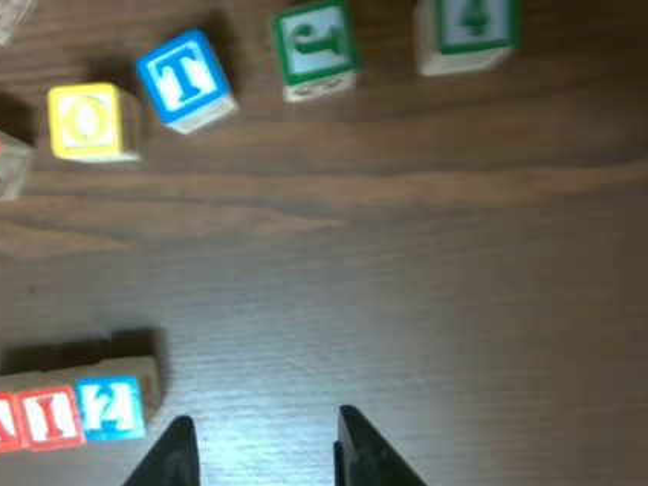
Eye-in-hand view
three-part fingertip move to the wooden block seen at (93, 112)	Left: 6.9 centimetres, up: 4.6 centimetres and forward: 14.9 centimetres.
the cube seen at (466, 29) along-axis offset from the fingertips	14.2 centimetres.
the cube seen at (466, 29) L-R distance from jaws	Right: 8.2 centimetres.
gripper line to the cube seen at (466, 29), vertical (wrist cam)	Up: 7.8 centimetres.
